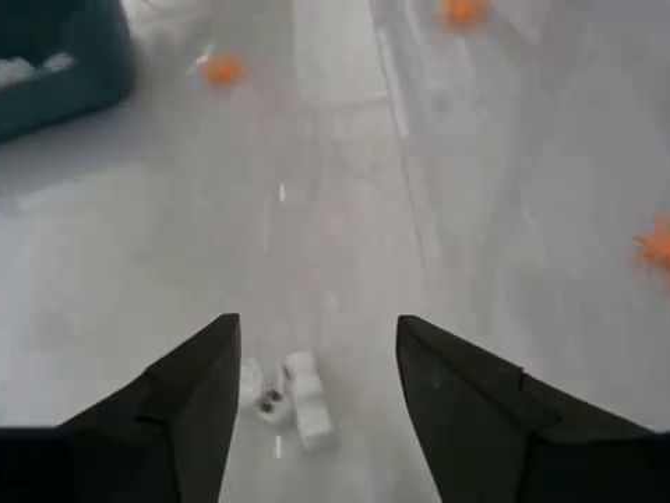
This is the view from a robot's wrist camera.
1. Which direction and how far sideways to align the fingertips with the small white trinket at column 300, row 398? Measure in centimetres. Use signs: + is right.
-0.3
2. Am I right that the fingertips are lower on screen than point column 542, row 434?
No
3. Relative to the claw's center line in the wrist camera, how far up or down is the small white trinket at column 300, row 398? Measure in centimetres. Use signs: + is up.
-4.4
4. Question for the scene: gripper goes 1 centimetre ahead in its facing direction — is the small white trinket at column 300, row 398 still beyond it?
Yes
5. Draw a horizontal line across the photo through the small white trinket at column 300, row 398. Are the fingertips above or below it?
Above
